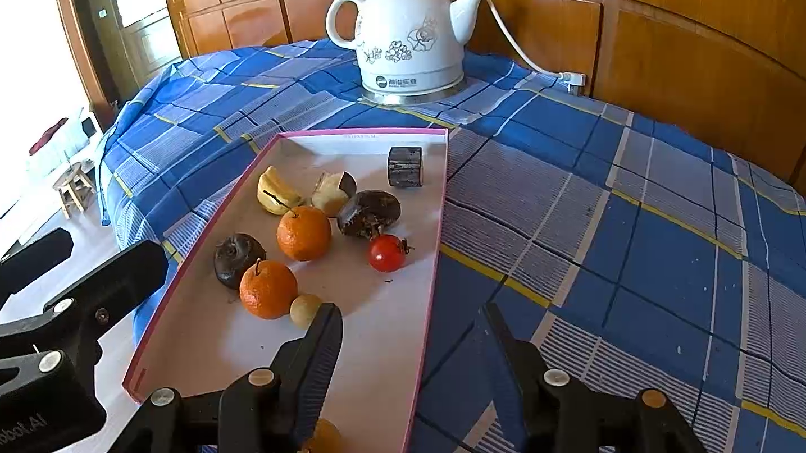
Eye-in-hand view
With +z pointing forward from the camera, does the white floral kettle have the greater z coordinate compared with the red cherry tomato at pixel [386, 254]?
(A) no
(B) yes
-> B
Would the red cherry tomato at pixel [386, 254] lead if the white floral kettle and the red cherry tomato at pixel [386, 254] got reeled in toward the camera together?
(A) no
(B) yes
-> B
